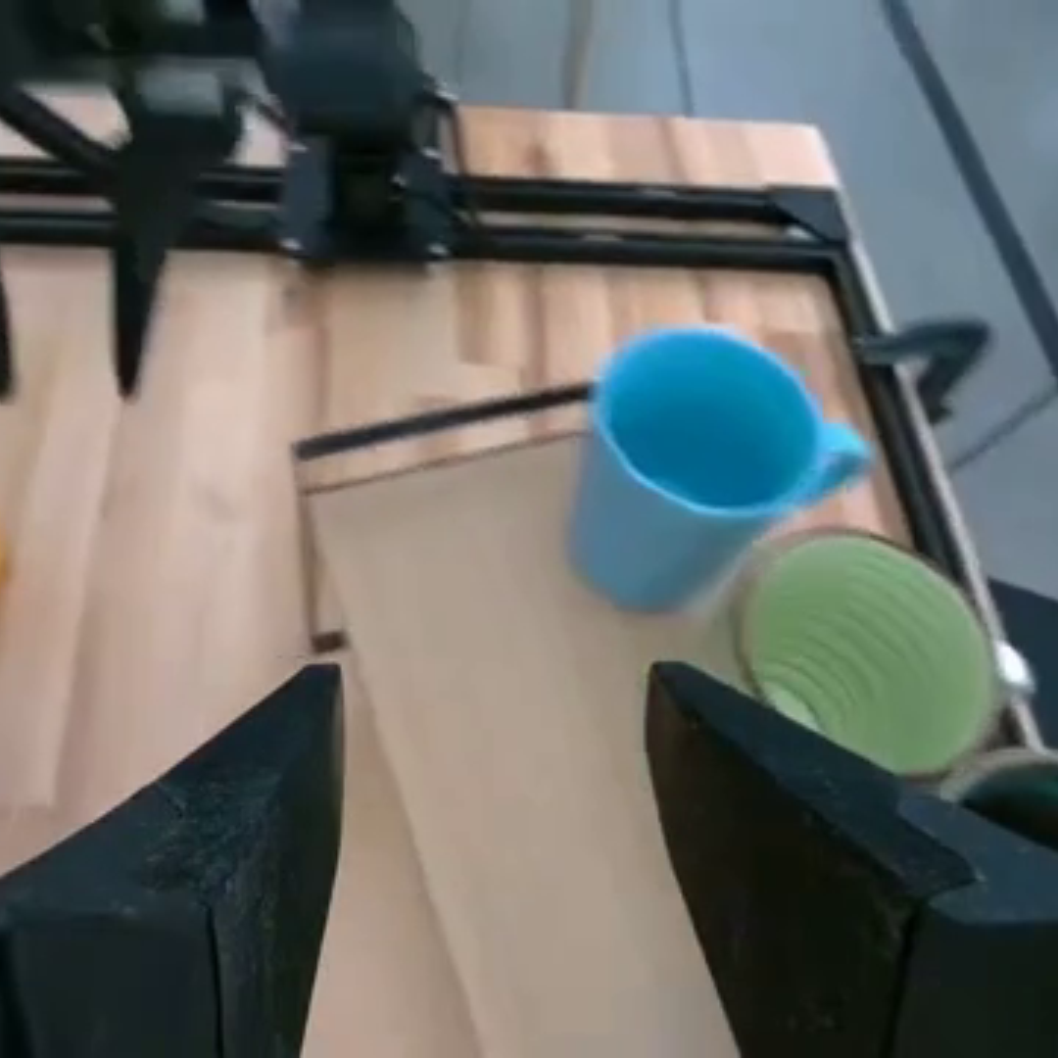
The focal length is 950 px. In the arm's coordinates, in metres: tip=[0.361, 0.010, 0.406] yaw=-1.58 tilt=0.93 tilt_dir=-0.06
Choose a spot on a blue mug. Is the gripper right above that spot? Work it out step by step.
Blue mug: at (689, 468)
Where the gripper would land: (381, 1035)
Offset right in the picture: about 0.122 m
Offset up in the picture: about 0.203 m
Picture right, in the arm's axes = (cos(yaw), sin(yaw)) = (cos(-1.58), sin(-1.58)) = (-0.009, -1.000)
Picture up, in the arm's axes = (-sin(yaw), cos(yaw)) = (1.000, -0.009)
Move = offset right * picture right + offset up * picture up = 0.122 * (-0.009, -1.000) + 0.203 * (1.000, -0.009) = (0.202, -0.124) m
Goal = tip + move = (0.361, 0.010) + (0.202, -0.124) = (0.563, -0.114) m
Distance to move = sqrt(0.202^2 + (-0.124)^2) = 0.237 m
Lined up (within 0.02 m)? 0.237 >= 0.02, so no
